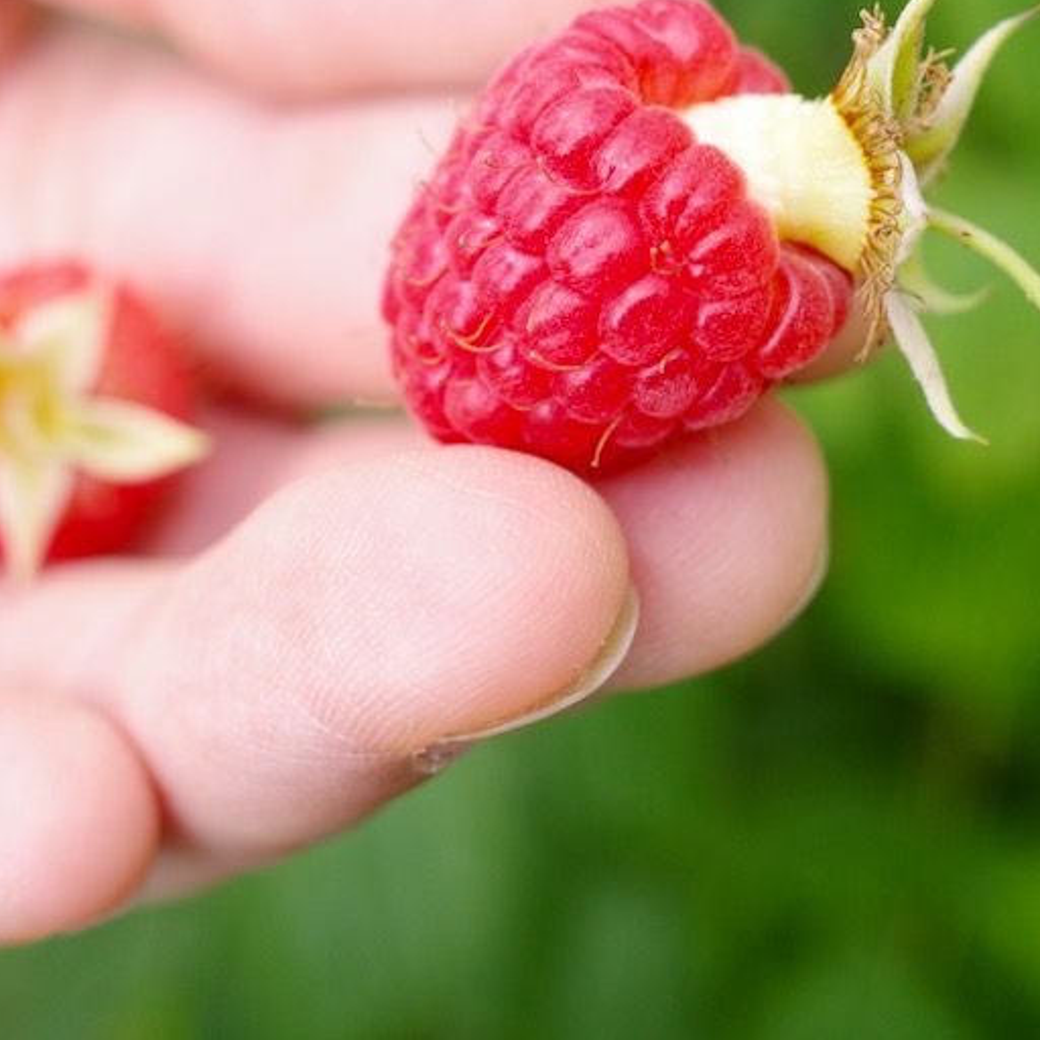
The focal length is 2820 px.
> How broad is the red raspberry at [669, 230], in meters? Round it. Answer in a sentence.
That'd be about 0.02m.
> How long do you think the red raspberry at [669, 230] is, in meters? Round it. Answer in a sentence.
My estimate is 0.03m.
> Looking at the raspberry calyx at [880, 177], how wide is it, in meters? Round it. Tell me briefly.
Probably around 0.02m.
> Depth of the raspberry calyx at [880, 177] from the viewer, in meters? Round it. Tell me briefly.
0.14m or so.
